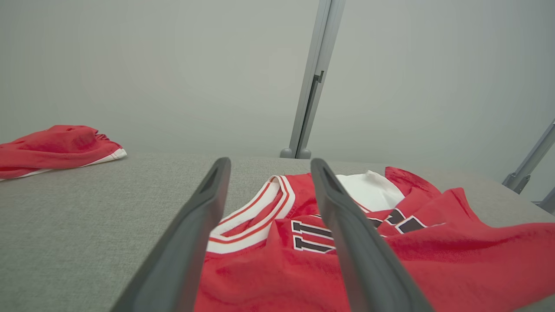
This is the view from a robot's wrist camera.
Pick the farther one: the surface at (262, 275) or the surface at (455, 106).
=> the surface at (455, 106)
the surface at (224, 95) further from lens than the surface at (442, 154)
(Y/N)
=> N
Is it the surface at (361, 144) or the surface at (405, 213) that's closer to the camera?
=> the surface at (405, 213)
Estimate the distance from the camera to the surface at (50, 202). Measure in cm.
=> about 23.9 centimetres
Determine the distance from the surface at (455, 106) to the surface at (361, 144). Measure in cm.
=> about 35.1 centimetres
how far apart the surface at (50, 202) and the surface at (262, 275)
Measure in cm.
=> about 27.1 centimetres
